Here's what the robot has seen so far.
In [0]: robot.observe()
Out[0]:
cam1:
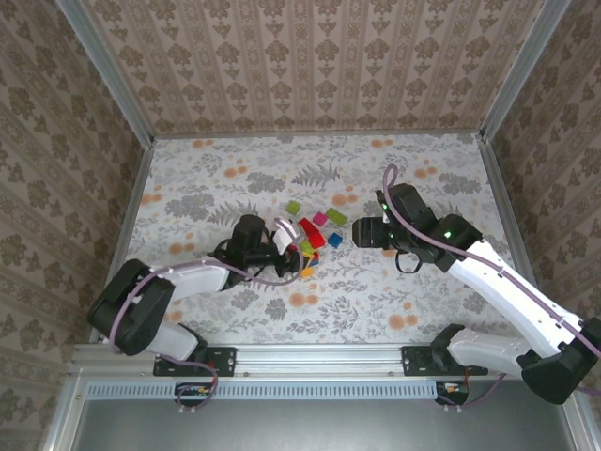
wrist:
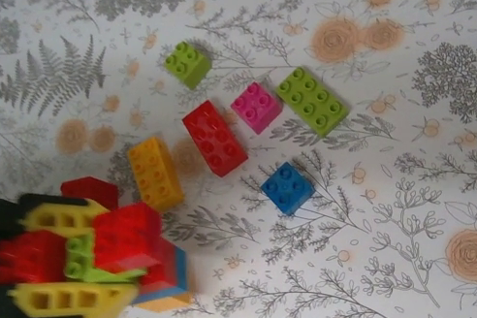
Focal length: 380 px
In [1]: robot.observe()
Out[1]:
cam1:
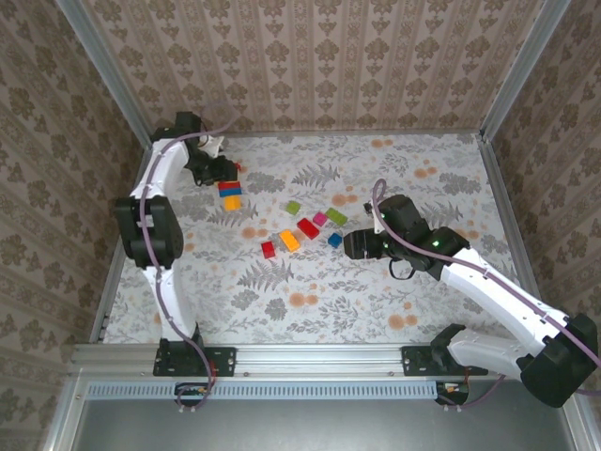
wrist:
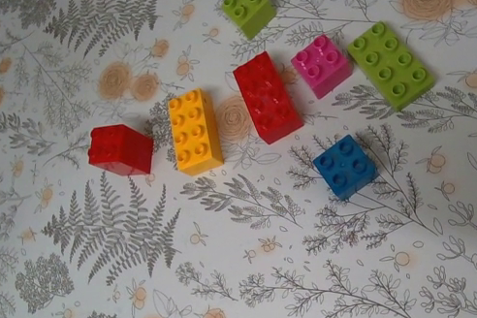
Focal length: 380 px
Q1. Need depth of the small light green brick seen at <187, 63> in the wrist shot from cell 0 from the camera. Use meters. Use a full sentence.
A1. The estimated depth of the small light green brick seen at <187, 63> in the wrist shot from cell 0 from the camera is 0.357 m.

